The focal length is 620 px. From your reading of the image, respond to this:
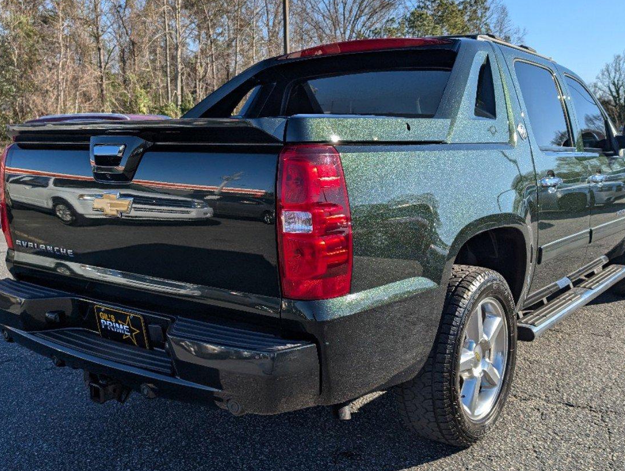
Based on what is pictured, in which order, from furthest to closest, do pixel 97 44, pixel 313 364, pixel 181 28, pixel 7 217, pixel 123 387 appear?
pixel 181 28
pixel 97 44
pixel 7 217
pixel 123 387
pixel 313 364

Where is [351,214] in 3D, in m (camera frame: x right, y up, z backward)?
(0.14, 0.07, -2.17)

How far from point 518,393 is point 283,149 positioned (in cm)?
226

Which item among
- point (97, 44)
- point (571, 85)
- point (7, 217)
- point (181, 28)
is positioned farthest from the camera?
point (181, 28)

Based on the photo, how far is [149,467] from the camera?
2.83 meters

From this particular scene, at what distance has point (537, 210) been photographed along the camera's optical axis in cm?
334

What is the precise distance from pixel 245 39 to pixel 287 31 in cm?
2414

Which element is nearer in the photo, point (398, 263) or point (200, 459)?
point (398, 263)

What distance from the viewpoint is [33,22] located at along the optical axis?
21.3 metres

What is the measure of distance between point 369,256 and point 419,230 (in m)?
0.32

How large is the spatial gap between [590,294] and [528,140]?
53.3 inches

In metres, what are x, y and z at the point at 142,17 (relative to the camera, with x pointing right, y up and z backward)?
(-8.73, 11.24, -32.18)

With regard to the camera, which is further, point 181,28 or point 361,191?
point 181,28

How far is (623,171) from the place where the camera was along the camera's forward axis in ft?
15.7

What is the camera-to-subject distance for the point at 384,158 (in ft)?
7.67

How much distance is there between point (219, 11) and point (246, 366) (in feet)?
131

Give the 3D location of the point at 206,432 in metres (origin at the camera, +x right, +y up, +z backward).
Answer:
(-0.54, -1.00, -3.16)

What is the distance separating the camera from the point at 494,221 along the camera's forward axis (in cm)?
291

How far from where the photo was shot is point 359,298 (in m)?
2.22

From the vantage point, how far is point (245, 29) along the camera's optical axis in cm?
3879

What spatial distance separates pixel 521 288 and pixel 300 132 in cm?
185

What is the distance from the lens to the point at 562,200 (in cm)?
364

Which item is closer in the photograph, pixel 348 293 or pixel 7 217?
pixel 348 293
